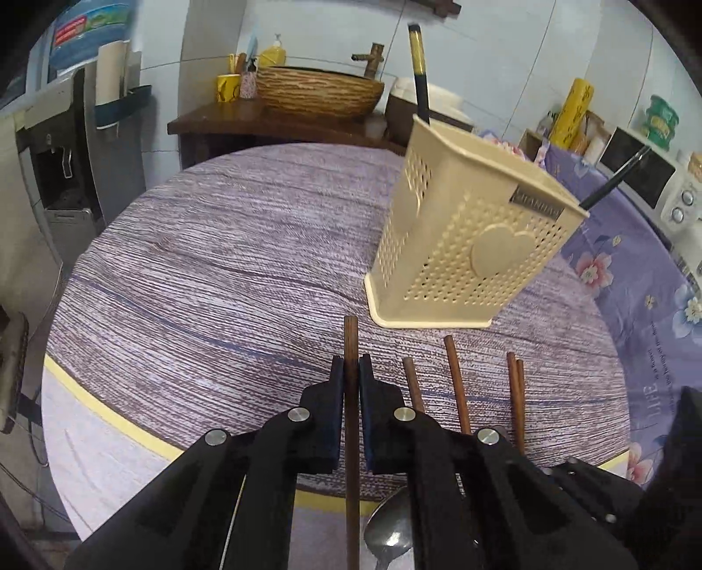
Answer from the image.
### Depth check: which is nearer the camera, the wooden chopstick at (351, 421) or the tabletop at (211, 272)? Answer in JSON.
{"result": "wooden chopstick"}

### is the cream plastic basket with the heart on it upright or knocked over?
it's standing upright on the table.

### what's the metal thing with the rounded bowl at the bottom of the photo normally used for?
scooping and eating food

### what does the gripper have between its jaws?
it looks like it's got a brown wooden chopstick between its jaws.

